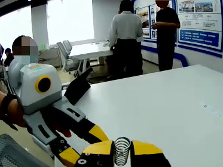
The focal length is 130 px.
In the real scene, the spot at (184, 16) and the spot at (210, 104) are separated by 253 cm, point to point.
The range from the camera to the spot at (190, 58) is 230 cm.
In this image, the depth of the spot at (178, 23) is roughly 149 cm.
